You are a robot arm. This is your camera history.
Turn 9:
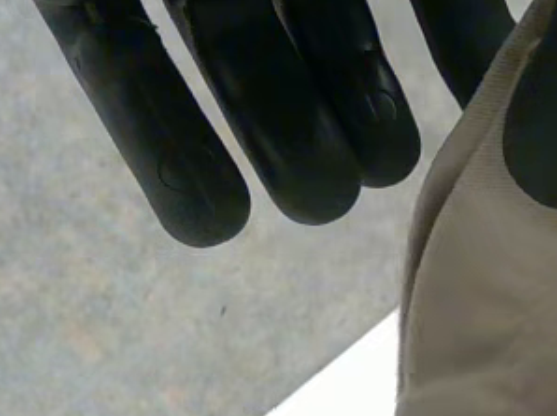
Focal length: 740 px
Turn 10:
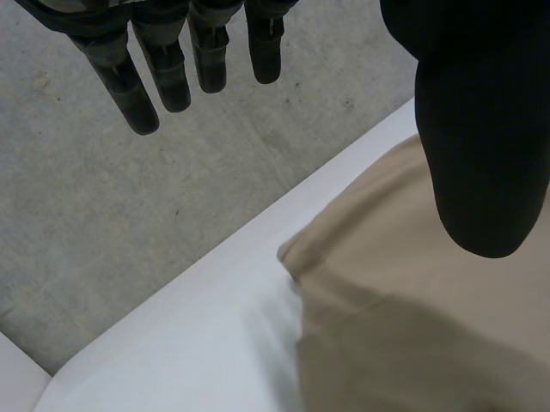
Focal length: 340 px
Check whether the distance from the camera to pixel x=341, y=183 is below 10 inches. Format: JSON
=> {"value": false}
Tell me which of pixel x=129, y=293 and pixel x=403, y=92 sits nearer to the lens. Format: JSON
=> {"value": "pixel x=129, y=293"}
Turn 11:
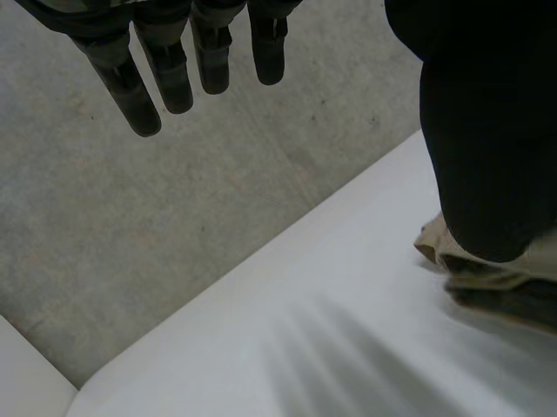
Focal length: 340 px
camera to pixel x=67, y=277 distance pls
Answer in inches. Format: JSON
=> {"value_in": 23.9}
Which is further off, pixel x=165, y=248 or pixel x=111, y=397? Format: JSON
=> {"value": "pixel x=165, y=248"}
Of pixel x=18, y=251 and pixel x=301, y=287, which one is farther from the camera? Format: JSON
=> {"value": "pixel x=18, y=251"}
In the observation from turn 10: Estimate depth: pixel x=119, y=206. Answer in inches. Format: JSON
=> {"value_in": 24.1}
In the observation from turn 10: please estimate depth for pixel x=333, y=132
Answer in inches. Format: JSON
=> {"value_in": 28.2}
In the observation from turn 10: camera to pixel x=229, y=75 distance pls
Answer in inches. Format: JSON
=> {"value_in": 25.2}
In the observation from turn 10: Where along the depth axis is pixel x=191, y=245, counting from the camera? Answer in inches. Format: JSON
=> {"value_in": 26.0}
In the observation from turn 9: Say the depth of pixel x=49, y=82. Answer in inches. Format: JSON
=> {"value_in": 24.3}
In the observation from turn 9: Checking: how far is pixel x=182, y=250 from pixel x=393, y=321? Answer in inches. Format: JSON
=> {"value_in": 7.8}
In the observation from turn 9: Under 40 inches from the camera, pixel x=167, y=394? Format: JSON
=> {"value": true}
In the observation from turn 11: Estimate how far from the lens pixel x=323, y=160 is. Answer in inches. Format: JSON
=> {"value_in": 27.8}
